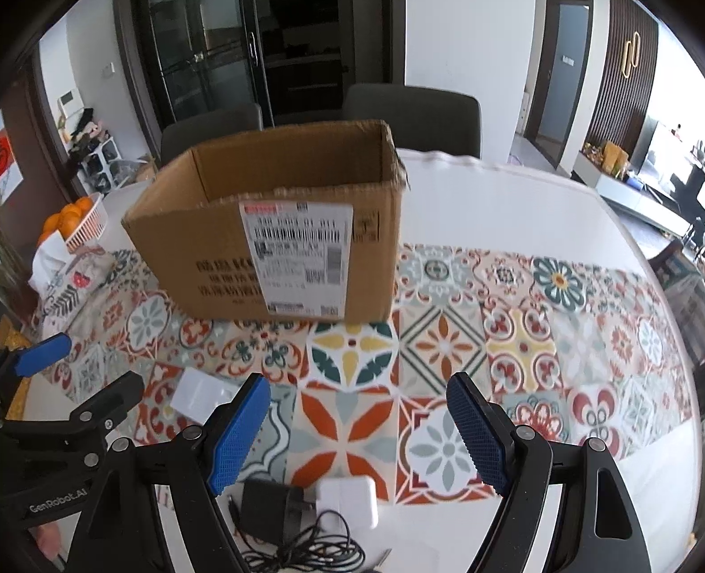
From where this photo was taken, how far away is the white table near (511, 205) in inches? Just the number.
15.9

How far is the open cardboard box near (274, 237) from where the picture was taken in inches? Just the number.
7.3

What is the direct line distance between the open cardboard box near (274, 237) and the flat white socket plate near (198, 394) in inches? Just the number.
6.6

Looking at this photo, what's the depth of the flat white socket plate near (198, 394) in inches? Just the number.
8.6

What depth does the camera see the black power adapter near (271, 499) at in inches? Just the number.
5.9

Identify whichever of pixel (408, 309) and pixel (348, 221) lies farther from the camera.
pixel (408, 309)

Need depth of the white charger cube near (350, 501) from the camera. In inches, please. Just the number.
6.0

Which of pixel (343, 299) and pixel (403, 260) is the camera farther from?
pixel (403, 260)

